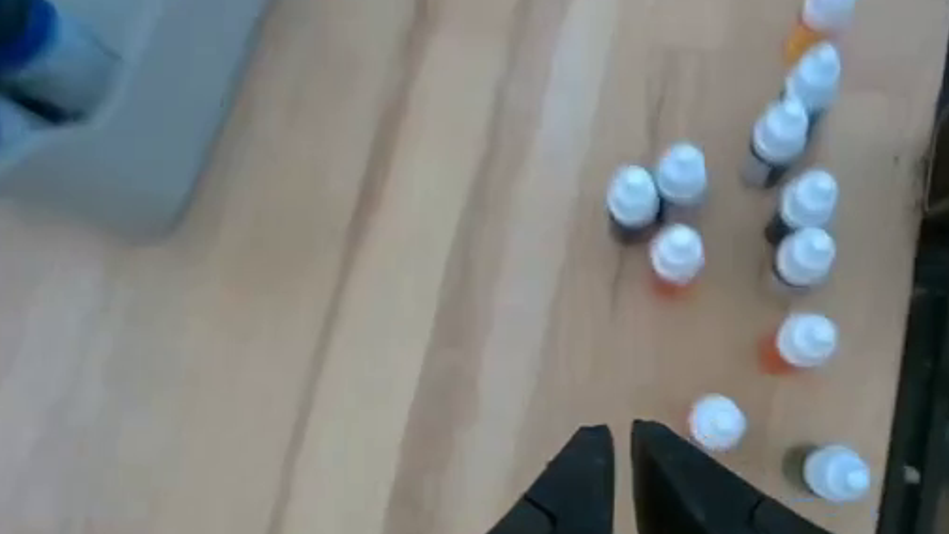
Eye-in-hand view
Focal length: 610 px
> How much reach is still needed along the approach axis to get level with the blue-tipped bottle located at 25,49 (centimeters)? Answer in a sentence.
The blue-tipped bottle located at 25,49 is 13.9 cm ahead.
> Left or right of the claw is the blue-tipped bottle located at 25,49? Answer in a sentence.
I'd say left.
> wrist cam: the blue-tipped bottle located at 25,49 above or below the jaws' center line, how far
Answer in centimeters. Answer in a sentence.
Move 7.7 cm up.
